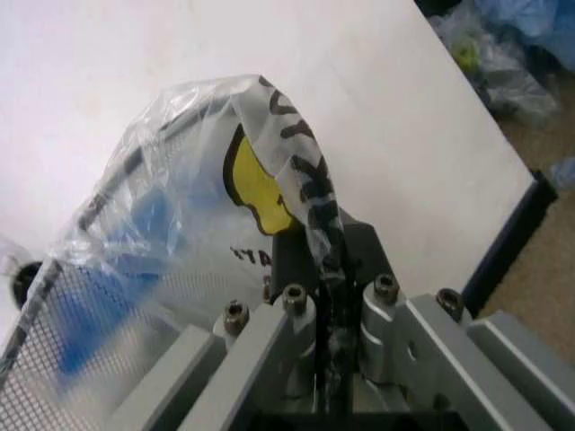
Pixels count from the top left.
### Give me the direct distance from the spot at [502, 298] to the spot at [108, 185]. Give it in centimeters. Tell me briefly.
The distance of the spot at [502, 298] from the spot at [108, 185] is about 59.4 cm.

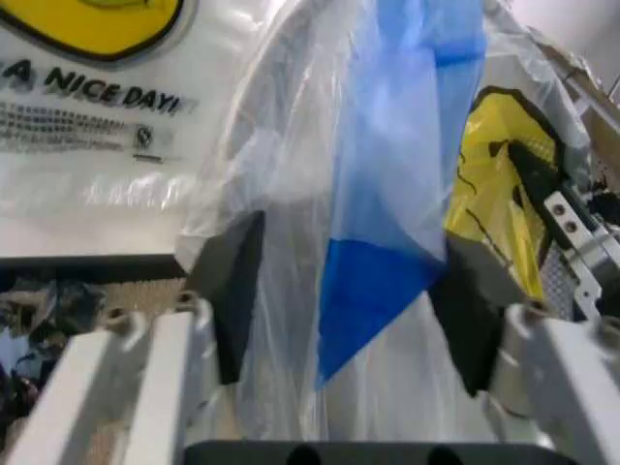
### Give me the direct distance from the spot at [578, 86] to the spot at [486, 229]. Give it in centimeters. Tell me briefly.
The distance of the spot at [578, 86] from the spot at [486, 229] is about 181.7 cm.

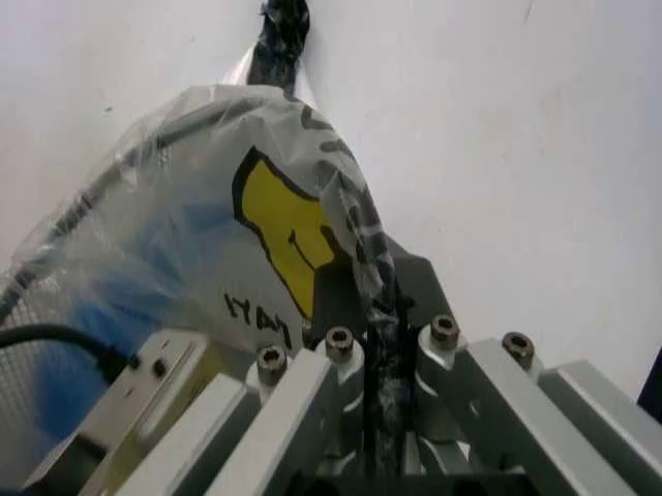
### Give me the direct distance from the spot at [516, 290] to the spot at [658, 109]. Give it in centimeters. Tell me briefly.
The distance of the spot at [516, 290] from the spot at [658, 109] is about 18.8 cm.

